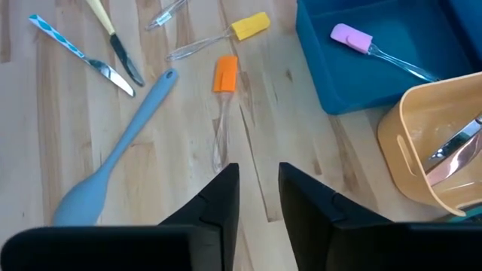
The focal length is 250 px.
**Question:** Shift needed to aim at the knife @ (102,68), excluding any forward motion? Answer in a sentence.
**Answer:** Before approaching the knife @ (102,68), the arm must first move 0.223 m to the left and 0.019 m up.

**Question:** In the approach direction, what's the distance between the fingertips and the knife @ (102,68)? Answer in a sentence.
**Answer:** Depth-wise, along the approach, the knife @ (102,68) lies in front of the fingers by 0.292 m.

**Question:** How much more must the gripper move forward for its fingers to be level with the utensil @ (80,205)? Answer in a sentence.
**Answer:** The fingertips would come level with the utensil @ (80,205) after a forward move of 0.172 m.

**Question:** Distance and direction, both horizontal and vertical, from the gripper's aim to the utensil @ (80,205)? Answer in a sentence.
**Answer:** The lateral and vertical move bringing the gripper in line with the utensil @ (80,205) is 0.222 m to the left and 0.147 m down.

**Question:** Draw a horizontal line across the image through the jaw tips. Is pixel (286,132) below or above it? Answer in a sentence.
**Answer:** In the image, pixel (286,132) is above the jaw tips.

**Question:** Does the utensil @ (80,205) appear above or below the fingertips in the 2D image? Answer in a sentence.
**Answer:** The utensil @ (80,205) appears below the fingertips in the 2D image.

